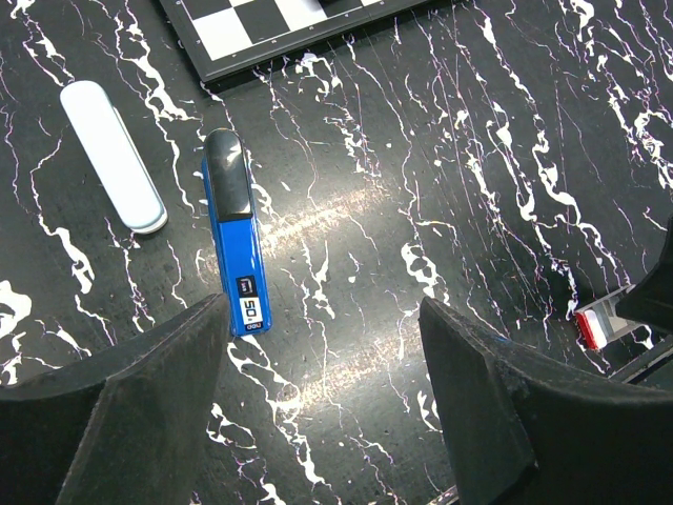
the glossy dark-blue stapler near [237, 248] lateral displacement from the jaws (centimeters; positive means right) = -6.2
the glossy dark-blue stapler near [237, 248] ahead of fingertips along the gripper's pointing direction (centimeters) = 10.6
